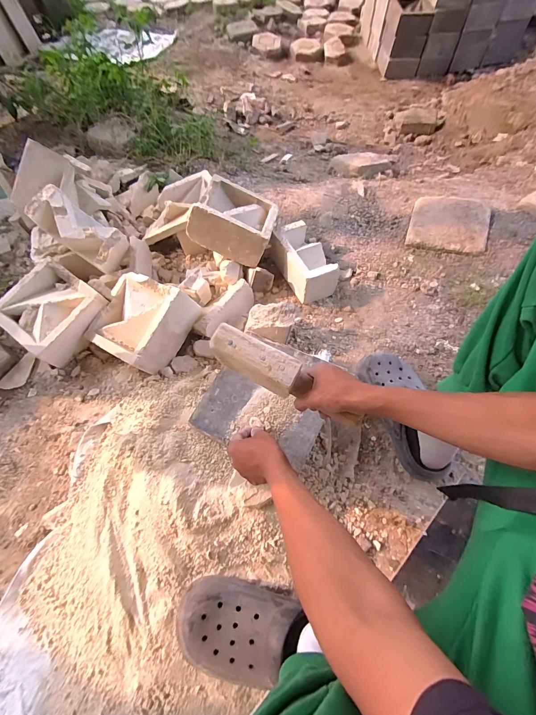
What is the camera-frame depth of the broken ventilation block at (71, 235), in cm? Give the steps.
Edges: (33, 197), (123, 259)
True size across the view ≈ 27.9 cm
Size in the image = √((123 - 33)² + (259 - 197)²) = 109 px
Focal length ≈ 320 px
Depth = focal length × true size / size in the image = 320 × 27.9 / 109 = 81.9 cm
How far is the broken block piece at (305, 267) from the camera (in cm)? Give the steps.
Edges: (279, 226), (326, 298)
True size across the view ≈ 23.6 cm
Size in the image = √((326 - 279)² + (298 - 226)²) = 86 px
Depth = focal length × true size / size in the image = 320 × 23.6 / 86 = 87.8 cm
